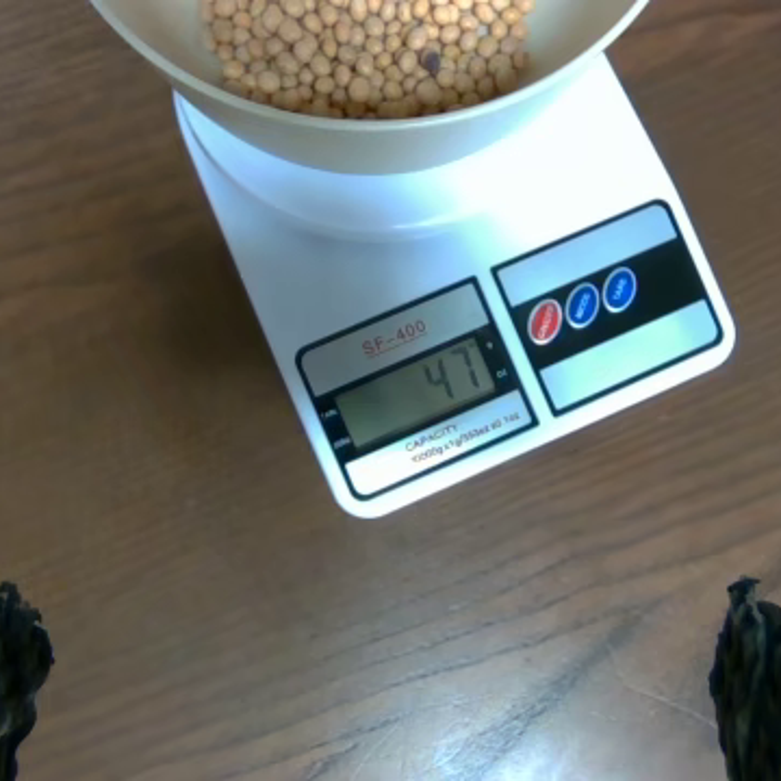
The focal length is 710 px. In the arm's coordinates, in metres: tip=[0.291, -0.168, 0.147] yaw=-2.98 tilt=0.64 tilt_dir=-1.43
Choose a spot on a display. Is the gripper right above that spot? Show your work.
Display: at (434, 382)
Where the gripper would land: (375, 569)
Gap right in the picture ≈ 0.020 m
Gap up in the picture ≈ 0.064 m
Picture right, in the arm's axes = (cos(yaw), sin(yaw)) = (cos(-2.98), sin(-2.98)) = (-0.987, -0.161)
Picture up, in the arm's axes = (-sin(yaw), cos(yaw)) = (0.161, -0.987)
Move = gap right × picture right + gap up × picture up = 0.020 × (-0.987, -0.161) + 0.064 × (0.161, -0.987) = (-0.009, -0.066) m
Goal = tip + move = (0.291, -0.168) + (-0.009, -0.066) = (0.282, -0.234) m
Length of the move = √((-0.009)² + (-0.066)²) = 0.067 m
Lined up (within 0.02 m)? 0.067 ≥ 0.02, so no
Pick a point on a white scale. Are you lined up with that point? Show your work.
White scale: at (489, 302)
Where the gripper would land: (375, 569)
Gap right in the picture ≈ 0.038 m
Gap up in the picture ≈ 0.091 m
Picture right, in the arm's axes = (cos(yaw), sin(yaw)) = (cos(-2.98), sin(-2.98)) = (-0.987, -0.161)
Picture up, in the arm's axes = (-sin(yaw), cos(yaw)) = (0.161, -0.987)
Move = gap right × picture right + gap up × picture up = 0.038 × (-0.987, -0.161) + 0.091 × (0.161, -0.987) = (-0.023, -0.096) m
Goal = tip + move = (0.291, -0.168) + (-0.023, -0.096) = (0.268, -0.264) m
Length of the move = √((-0.023)² + (-0.096)²) = 0.099 m
Lined up (within 0.02 m)? 0.099 ≥ 0.02, so no
